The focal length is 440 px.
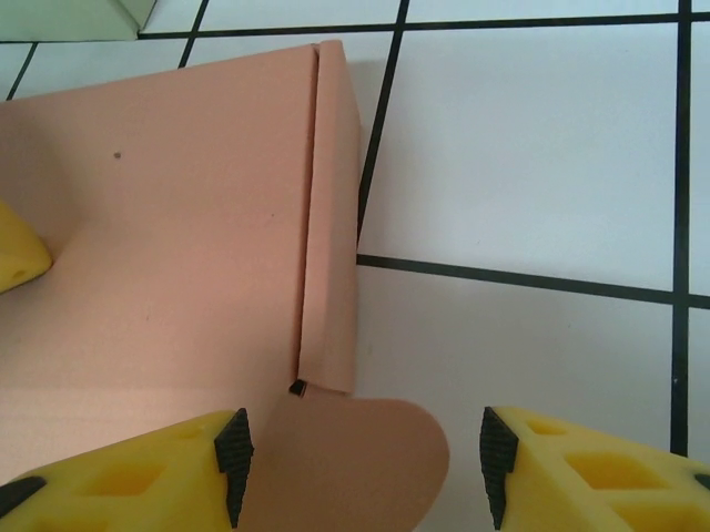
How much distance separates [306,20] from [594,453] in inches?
7.64

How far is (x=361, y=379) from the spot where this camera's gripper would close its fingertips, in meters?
0.05

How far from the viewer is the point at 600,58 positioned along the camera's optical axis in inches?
5.98

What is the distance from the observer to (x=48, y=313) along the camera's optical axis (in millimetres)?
124

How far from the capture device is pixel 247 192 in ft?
0.39

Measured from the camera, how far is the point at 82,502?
57 millimetres

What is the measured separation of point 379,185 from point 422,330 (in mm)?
55

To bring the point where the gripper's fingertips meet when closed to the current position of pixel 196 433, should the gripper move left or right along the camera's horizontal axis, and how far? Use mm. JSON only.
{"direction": "left", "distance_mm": 30}

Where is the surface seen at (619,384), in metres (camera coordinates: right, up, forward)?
(0.074, -0.032, 0.121)

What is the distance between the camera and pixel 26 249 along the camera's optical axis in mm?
119

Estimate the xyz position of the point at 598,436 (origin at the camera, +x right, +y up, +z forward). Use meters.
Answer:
(0.042, -0.028, 0.074)

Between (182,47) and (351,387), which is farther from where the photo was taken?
(182,47)

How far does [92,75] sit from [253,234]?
0.17 m

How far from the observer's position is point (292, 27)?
7.55 inches

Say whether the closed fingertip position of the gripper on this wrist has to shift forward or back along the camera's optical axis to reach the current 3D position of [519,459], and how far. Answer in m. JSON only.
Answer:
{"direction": "back", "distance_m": 0.020}

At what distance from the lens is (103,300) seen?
12.1 centimetres

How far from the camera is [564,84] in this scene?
6.00 inches

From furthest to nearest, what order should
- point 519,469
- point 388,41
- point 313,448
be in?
1. point 388,41
2. point 313,448
3. point 519,469

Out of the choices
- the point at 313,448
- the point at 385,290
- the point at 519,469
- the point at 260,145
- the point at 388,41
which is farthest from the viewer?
the point at 388,41

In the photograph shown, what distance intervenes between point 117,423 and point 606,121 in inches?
6.75

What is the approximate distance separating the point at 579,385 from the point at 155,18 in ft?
0.80

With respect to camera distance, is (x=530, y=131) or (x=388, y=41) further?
(x=388, y=41)

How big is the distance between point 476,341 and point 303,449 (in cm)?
6.4

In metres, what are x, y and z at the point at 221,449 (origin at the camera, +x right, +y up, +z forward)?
(-0.024, -0.032, 0.077)

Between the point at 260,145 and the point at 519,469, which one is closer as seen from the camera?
the point at 519,469

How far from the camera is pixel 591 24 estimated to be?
157mm

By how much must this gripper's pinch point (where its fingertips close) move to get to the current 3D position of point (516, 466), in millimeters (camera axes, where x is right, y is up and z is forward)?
(25, 1, -19)
